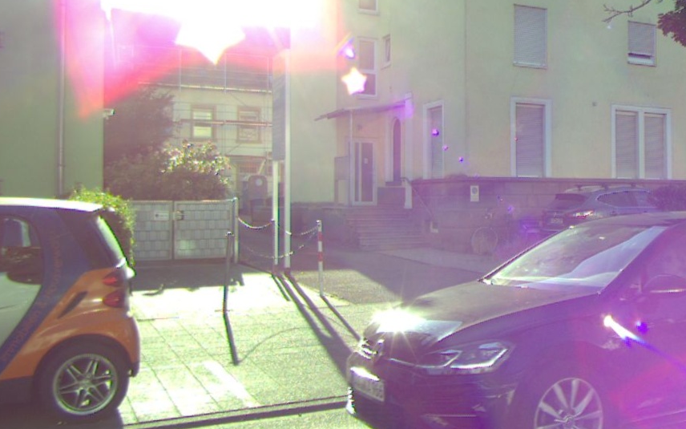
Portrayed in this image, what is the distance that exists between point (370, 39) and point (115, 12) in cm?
3194

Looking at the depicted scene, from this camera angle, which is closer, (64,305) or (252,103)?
(64,305)

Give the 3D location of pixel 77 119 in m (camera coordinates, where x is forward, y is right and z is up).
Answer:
(17.10, -5.23, 1.87)

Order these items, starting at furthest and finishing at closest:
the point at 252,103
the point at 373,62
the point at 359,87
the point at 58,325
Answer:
the point at 252,103
the point at 359,87
the point at 373,62
the point at 58,325

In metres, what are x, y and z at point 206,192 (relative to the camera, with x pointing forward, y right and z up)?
(20.47, -3.26, 0.56)

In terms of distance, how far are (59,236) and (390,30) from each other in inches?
767

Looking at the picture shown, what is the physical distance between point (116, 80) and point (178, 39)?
12909mm

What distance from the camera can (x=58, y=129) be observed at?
16949mm

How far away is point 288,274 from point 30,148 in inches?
227

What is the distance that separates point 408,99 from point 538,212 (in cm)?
664

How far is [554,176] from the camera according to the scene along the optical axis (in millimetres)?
21297

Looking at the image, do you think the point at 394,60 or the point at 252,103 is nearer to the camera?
the point at 394,60

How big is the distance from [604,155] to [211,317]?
14844 mm

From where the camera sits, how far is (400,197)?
2380 cm

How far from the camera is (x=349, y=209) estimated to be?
23.2 metres

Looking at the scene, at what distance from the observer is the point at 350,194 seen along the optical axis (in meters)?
25.8

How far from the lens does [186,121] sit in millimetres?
49759

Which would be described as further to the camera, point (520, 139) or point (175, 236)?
point (520, 139)

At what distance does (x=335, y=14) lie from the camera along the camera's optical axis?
2534cm

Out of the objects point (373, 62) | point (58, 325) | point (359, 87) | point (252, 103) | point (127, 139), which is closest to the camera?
point (58, 325)

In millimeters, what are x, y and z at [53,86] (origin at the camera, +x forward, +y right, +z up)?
(16787, -5587, 2458)

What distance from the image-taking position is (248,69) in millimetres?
52518

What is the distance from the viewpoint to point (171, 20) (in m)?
54.2
